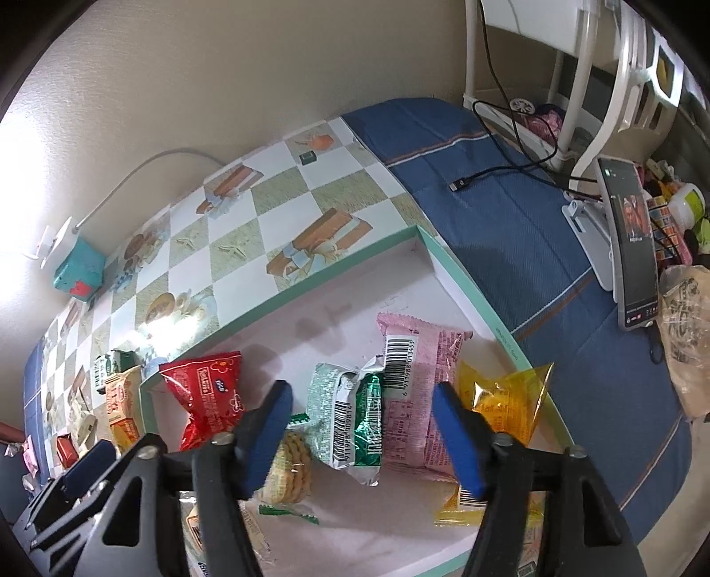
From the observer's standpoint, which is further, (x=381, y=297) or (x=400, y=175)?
(x=400, y=175)

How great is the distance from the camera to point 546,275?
0.203 meters

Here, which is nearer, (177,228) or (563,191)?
(563,191)

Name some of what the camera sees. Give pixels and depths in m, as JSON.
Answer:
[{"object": "foil green packet", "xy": [350, 417], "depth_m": 0.135}, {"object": "matte pink packet", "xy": [417, 390], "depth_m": 0.148}, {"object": "glossy yellow wrapper", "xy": [506, 399], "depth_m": 0.132}]

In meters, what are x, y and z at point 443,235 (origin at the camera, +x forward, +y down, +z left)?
(0.233, -0.071, -0.076)

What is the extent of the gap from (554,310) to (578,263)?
69 millimetres

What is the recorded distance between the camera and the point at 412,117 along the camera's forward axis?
322mm

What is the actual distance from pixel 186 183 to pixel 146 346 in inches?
10.11

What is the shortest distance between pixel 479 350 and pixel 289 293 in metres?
0.149

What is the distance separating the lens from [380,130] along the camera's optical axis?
0.314m

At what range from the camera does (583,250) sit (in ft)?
0.677

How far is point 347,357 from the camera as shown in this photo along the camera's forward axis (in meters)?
0.201

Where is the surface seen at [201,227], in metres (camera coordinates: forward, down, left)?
(0.292, -0.109, 0.201)

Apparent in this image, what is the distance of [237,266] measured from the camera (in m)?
0.253

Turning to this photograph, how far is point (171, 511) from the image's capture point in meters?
0.049

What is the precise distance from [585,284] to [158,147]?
548 millimetres

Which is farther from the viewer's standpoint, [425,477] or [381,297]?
[381,297]

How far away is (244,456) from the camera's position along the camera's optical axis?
0.220 ft
